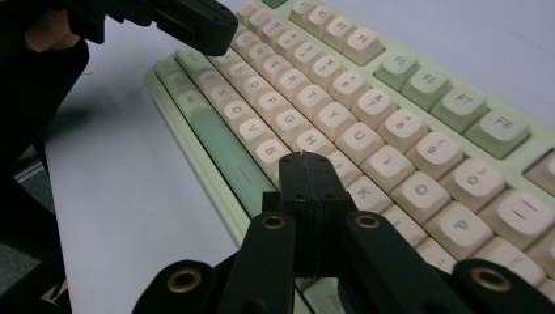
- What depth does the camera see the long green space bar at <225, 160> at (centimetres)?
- 15.3 cm
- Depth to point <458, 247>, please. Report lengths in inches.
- 4.2 in
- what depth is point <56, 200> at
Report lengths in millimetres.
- 196 mm
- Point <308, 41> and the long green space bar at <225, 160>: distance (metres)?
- 0.099 m
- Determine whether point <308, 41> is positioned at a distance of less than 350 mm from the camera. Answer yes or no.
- yes
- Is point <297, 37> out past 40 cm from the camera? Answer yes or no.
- no
